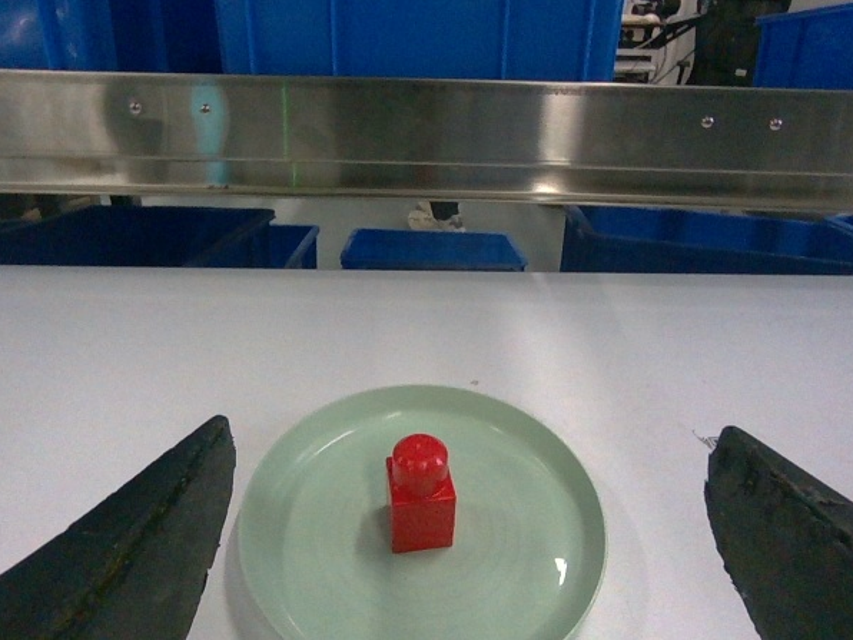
**Question:** How far left/right, up/down and in/out from the fingertips is the red block in centimeters? Say it as you would aloud.
**Answer:** One centimetre to the left, then fourteen centimetres down, then eleven centimetres forward.

**Question:** Give the two-axis move, ignoring depth, that centers the gripper on the green plate. [centimeters] Say it as you would aloud.
**Answer:** Four centimetres to the right, then eighteen centimetres down.

**Question:** What is the depth gap between the gripper fingertips and the green plate, along the approach direction only in centimeters? Say it as you would aloud.
**Answer:** Ten centimetres.

